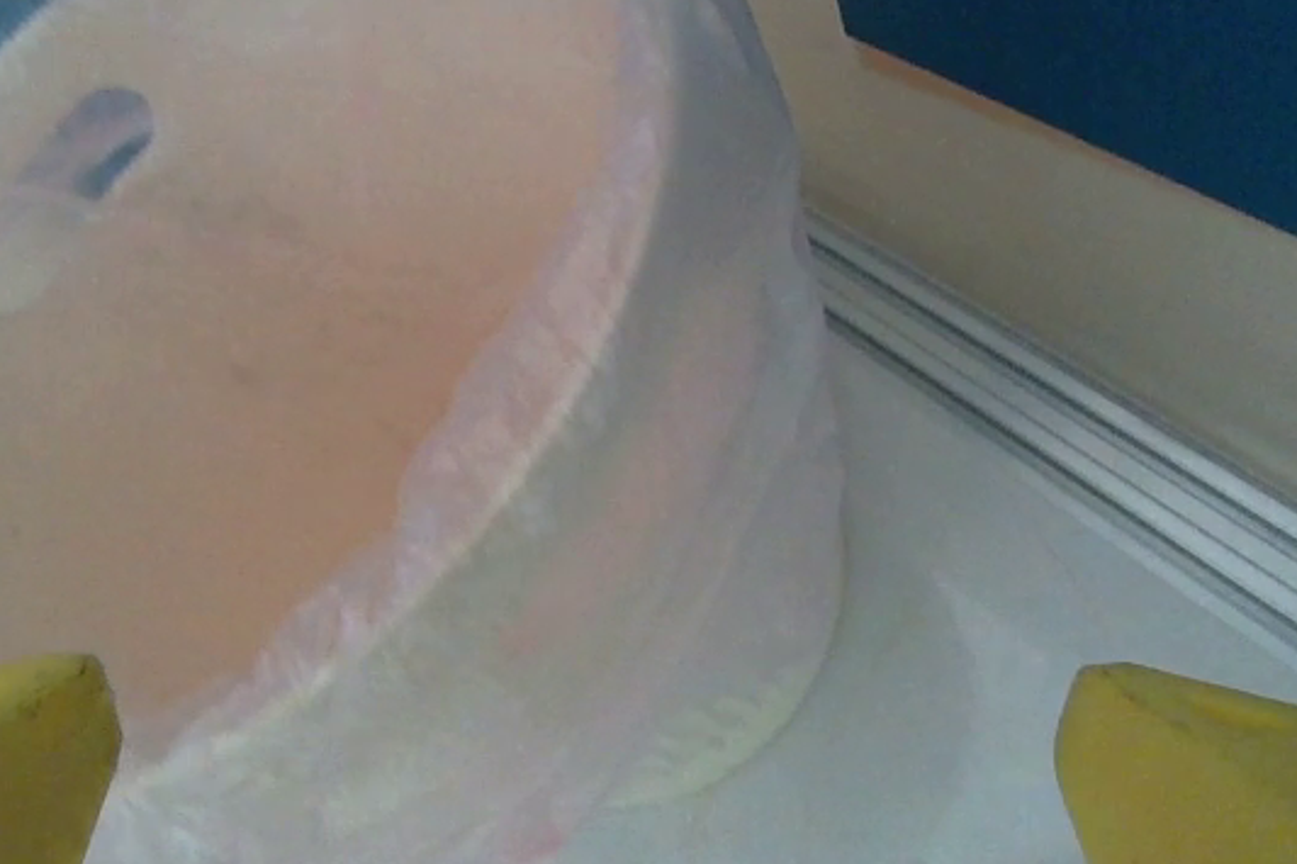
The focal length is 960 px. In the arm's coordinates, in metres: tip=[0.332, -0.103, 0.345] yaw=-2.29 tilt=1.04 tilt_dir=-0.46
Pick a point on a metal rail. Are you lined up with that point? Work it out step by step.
Metal rail: pixel (1091, 436)
Where the gripper would land if lowered straight down: (928, 853)
Offset right in the picture: about 0.094 m
Offset up in the picture: about 0.162 m
Picture right, in the arm's axes = (cos(yaw), sin(yaw)) = (cos(-2.29), sin(-2.29)) = (-0.659, -0.752)
Picture up, in the arm's axes = (-sin(yaw), cos(yaw)) = (0.752, -0.659)
Move = offset right * picture right + offset up * picture up = 0.094 * (-0.659, -0.752) + 0.162 * (0.752, -0.659) = (0.060, -0.177) m
Goal = tip + move = (0.332, -0.103) + (0.060, -0.177) = (0.392, -0.280) m
Length of the move = sqrt(0.060^2 + (-0.177)^2) = 0.187 m
Lined up (within 0.02 m)? 0.187 >= 0.02, so no
